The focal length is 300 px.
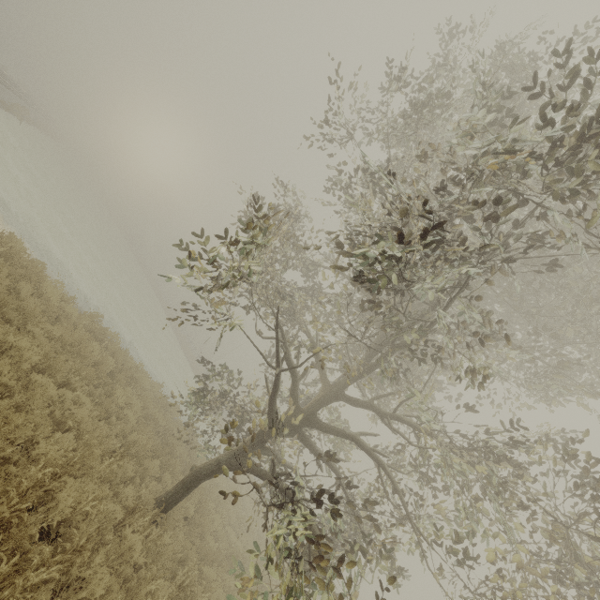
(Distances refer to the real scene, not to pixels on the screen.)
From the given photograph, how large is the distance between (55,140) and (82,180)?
293 inches

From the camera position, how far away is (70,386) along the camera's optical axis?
6.96 m

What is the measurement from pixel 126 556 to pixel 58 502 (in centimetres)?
153

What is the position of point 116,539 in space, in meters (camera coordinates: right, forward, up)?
(-3.14, 5.14, -4.10)

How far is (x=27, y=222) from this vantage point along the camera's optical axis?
12508mm

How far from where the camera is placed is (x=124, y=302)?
2269 centimetres

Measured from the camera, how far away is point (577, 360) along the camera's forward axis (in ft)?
24.3

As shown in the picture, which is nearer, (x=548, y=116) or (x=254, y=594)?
(x=548, y=116)

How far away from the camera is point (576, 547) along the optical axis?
4883 millimetres

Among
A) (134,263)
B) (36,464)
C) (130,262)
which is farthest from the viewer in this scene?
(134,263)

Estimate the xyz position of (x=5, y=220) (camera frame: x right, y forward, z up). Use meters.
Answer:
(-9.95, 10.12, 2.67)

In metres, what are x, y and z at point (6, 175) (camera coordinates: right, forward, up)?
(-13.85, 14.14, 5.86)

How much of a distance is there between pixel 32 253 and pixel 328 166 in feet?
35.1

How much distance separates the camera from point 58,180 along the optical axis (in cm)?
2992

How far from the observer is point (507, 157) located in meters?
3.30

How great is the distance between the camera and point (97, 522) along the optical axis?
201 inches

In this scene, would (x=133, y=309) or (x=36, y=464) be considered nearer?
(x=36, y=464)

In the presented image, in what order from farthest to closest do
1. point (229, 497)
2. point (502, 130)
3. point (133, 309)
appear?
1. point (133, 309)
2. point (229, 497)
3. point (502, 130)

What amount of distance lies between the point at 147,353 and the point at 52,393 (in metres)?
14.0

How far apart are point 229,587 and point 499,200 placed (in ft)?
36.6

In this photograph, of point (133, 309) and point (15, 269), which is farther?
point (133, 309)
